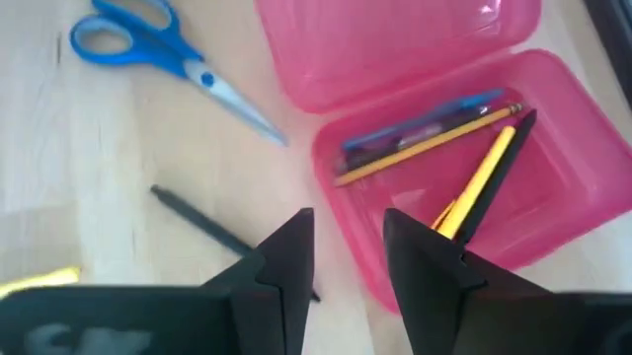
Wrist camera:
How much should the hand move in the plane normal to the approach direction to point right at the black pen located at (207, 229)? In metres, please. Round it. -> 0.09 to the left / 0.06 down
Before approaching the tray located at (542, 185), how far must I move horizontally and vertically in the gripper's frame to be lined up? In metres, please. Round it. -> 0.18 to the right / 0.04 down
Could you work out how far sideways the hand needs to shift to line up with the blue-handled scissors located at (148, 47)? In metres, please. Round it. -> 0.14 to the left
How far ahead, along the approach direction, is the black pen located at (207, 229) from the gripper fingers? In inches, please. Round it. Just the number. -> 4
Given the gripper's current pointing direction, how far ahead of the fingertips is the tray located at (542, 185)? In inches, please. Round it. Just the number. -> 6
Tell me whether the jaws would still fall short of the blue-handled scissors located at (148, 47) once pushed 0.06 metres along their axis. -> Yes
